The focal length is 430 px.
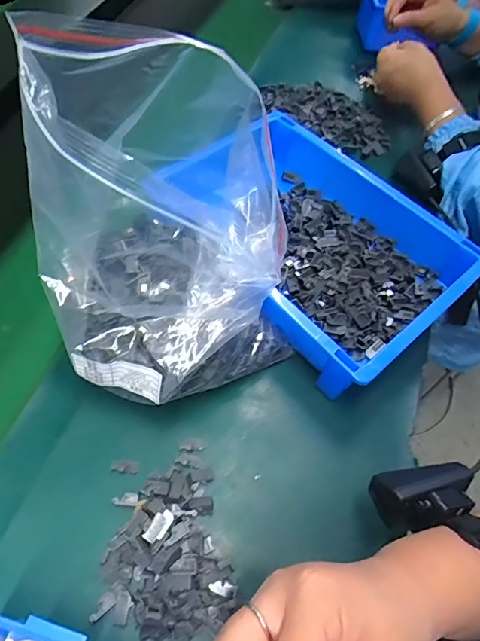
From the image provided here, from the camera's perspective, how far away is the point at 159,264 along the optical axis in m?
0.369

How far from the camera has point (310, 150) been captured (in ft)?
1.796

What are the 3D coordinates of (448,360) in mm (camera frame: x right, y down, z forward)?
(401, 78, 846)

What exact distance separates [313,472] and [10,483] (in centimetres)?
25.8

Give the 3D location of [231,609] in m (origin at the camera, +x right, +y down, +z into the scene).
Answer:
(-0.006, 0.211, 0.308)

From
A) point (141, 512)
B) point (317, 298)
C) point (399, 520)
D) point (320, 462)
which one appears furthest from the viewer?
point (317, 298)

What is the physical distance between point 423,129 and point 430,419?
0.881 meters

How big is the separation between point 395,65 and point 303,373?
17.95 inches

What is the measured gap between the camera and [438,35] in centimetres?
70.5

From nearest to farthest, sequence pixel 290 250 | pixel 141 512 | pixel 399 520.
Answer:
pixel 399 520, pixel 141 512, pixel 290 250

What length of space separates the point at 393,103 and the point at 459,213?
215 millimetres

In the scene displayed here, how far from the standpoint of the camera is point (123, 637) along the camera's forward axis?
0.303m

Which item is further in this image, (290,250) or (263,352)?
(290,250)

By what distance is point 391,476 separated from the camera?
31.1 cm

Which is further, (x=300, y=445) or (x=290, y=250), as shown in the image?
(x=290, y=250)

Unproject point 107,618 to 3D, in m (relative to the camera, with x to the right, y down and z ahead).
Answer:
(-0.098, 0.220, 0.307)

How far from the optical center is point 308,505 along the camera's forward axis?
0.364 meters

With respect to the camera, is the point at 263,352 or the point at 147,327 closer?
the point at 147,327

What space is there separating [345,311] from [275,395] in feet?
0.351

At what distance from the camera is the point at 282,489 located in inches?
14.58

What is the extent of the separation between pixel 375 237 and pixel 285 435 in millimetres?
260

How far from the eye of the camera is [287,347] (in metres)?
0.437

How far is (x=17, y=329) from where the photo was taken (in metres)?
0.432
